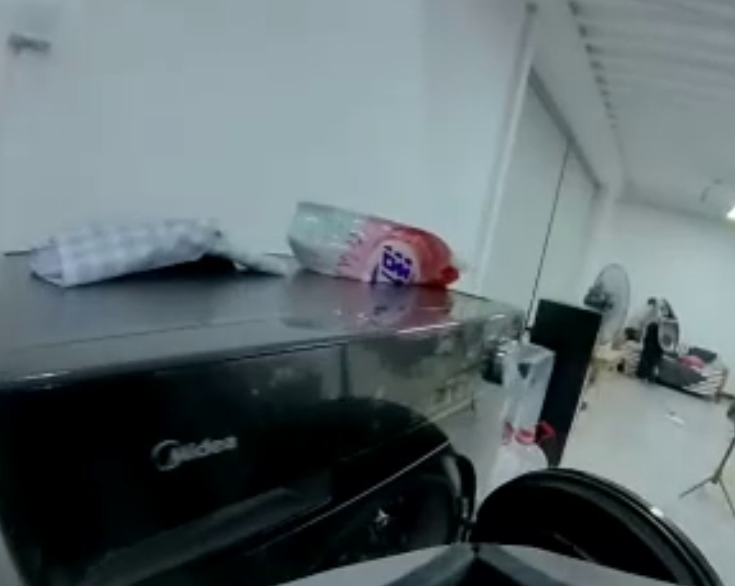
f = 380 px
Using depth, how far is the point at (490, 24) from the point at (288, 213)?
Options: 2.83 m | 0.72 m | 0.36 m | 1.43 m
1.43 m

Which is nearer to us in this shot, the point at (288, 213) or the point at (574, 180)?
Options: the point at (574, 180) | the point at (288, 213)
the point at (288, 213)

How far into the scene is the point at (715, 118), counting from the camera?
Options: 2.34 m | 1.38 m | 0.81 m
2.34 m

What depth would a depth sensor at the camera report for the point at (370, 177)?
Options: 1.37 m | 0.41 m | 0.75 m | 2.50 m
1.37 m

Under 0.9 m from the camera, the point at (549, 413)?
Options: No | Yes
No

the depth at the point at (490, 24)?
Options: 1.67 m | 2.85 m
1.67 m

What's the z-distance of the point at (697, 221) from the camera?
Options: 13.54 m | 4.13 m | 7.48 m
4.13 m

